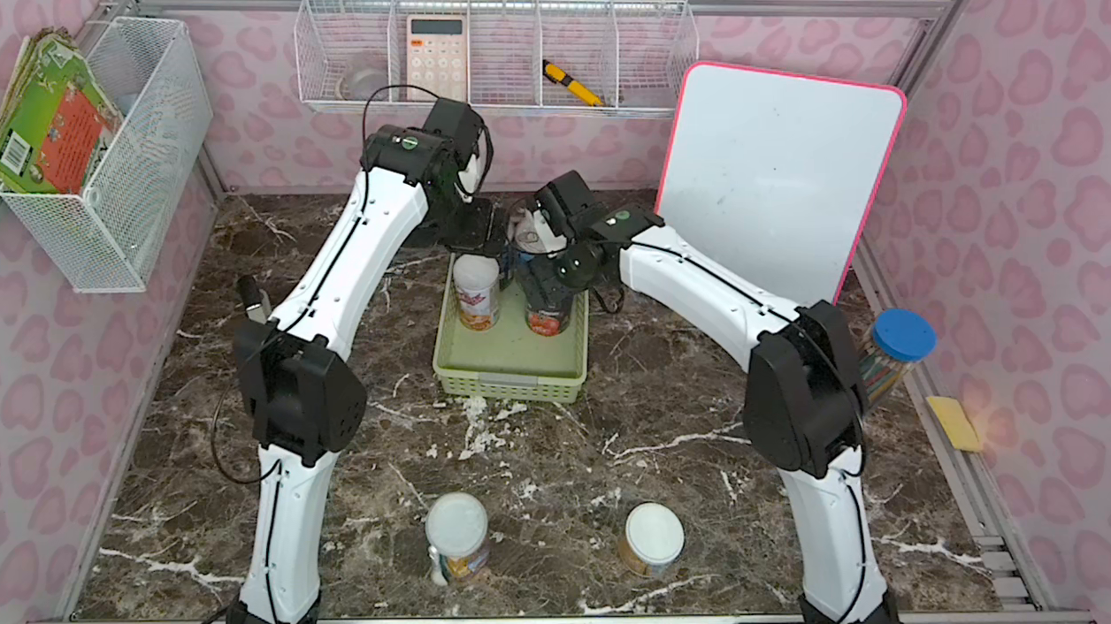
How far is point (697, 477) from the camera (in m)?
0.888
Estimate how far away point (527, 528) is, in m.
0.847
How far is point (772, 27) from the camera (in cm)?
103.0
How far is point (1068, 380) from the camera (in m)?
0.818
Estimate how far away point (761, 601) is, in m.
0.792
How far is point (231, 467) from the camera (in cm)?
90.6
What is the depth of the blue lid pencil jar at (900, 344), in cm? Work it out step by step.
Physical size ≈ 8.8 cm
Edges: (883, 376), (916, 312)
Size in the image = sqrt((916 - 883)^2 + (376 - 312)^2) = 72 px
Focal length ≈ 660 px
Depth = focal length * physical size / size in the image = 660 * 8.8 / 72 = 80.7 cm
